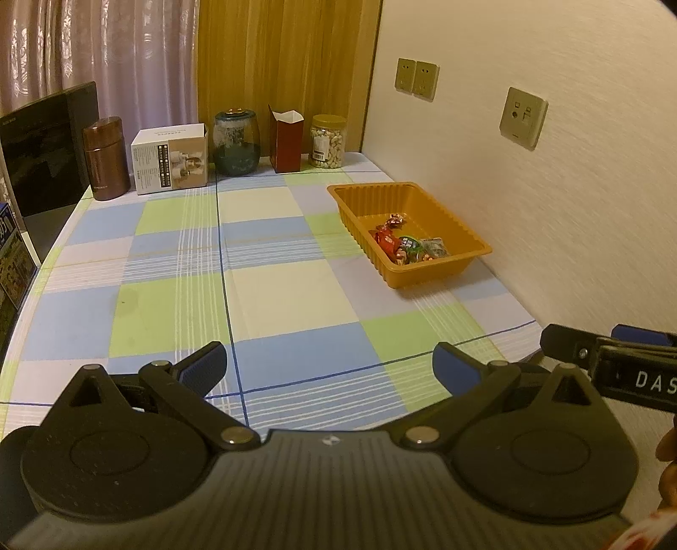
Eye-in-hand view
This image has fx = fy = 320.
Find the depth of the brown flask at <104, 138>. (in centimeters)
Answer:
about 56.0 centimeters
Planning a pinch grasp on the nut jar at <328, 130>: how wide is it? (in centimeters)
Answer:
about 9.1 centimeters
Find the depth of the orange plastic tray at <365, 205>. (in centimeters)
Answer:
about 64.9 centimeters
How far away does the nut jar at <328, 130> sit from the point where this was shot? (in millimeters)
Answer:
about 784 millimeters
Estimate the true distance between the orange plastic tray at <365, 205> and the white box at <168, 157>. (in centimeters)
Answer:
about 46.7 centimeters
